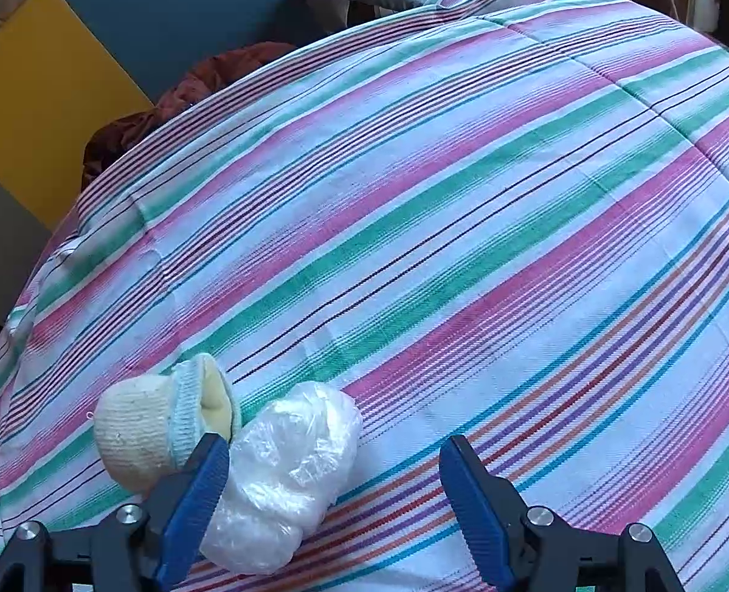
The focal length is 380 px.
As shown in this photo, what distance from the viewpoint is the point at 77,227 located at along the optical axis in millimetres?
268

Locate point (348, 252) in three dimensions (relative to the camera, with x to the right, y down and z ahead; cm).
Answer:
(-0.8, -2.1, 18.1)

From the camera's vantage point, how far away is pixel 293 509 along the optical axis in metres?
0.10

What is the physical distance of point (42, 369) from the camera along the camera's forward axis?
0.721 feet

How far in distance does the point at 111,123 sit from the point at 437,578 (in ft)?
2.01

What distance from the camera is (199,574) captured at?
0.12 m

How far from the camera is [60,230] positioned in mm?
296

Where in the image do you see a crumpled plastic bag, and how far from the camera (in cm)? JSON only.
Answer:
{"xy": [290, 473], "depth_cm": 11.1}

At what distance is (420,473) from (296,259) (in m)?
0.12

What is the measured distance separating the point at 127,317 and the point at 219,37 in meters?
0.65

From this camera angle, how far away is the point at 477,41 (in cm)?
24.2

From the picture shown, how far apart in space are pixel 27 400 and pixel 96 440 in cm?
18.6

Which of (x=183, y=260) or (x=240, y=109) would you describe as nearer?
(x=183, y=260)

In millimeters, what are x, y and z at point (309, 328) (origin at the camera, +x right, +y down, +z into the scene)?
(-25, 15, 169)

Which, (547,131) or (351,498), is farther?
(547,131)

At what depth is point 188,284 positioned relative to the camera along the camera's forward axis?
0.20 metres

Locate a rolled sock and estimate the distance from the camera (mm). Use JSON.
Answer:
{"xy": [151, 425], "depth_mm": 123}

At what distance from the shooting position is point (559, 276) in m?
0.15

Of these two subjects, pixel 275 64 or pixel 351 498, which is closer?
pixel 351 498
